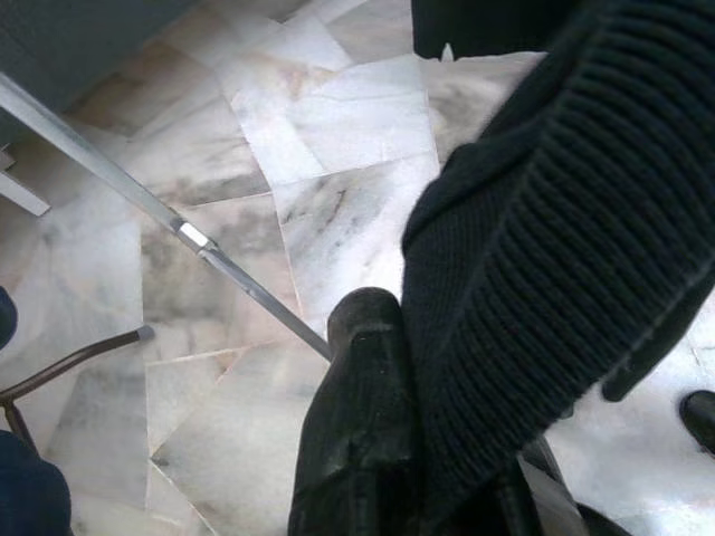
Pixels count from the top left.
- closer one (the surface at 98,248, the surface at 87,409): The surface at 87,409.
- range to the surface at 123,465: 77 cm.
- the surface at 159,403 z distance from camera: 81 cm.
